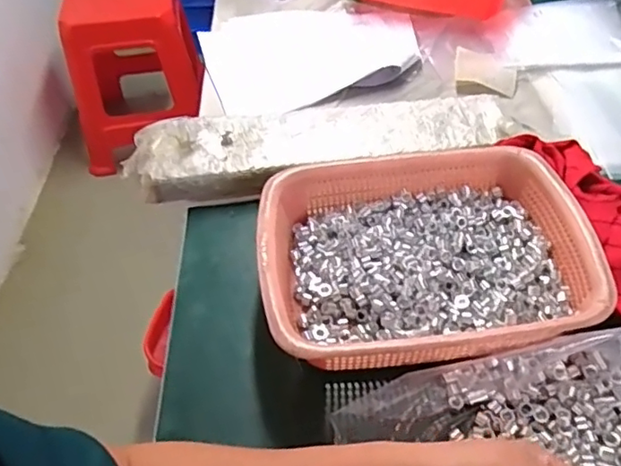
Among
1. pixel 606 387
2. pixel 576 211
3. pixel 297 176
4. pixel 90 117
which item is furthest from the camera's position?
pixel 90 117

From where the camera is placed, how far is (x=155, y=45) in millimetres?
1549

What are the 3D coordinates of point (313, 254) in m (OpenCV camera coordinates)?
(0.003, 0.021, 0.562)

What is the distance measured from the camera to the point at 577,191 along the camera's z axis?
0.593 m

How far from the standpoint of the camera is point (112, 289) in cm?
177.5

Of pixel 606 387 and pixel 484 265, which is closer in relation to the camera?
pixel 606 387

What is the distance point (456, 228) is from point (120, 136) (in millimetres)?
1308

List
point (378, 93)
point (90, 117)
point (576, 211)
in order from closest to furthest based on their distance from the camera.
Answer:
point (576, 211) → point (378, 93) → point (90, 117)

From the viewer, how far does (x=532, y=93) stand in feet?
2.516

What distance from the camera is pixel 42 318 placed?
1728 mm

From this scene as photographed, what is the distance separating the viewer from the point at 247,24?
0.923 meters

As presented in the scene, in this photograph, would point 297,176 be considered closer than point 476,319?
No

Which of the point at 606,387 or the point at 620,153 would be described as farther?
the point at 620,153

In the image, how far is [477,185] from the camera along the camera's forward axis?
594mm

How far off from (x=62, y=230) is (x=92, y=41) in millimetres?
594

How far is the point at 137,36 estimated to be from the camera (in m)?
1.477

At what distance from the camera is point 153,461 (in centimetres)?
39.7

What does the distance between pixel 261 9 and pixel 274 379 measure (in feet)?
2.177

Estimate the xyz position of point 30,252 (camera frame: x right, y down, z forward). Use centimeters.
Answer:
(-79.8, 5.1, 169.3)

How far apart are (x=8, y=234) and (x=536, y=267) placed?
1.415 meters

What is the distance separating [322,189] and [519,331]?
0.240m

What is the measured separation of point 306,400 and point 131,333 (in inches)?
55.18

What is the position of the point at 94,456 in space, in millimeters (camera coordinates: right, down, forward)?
(-122, 127, 343)
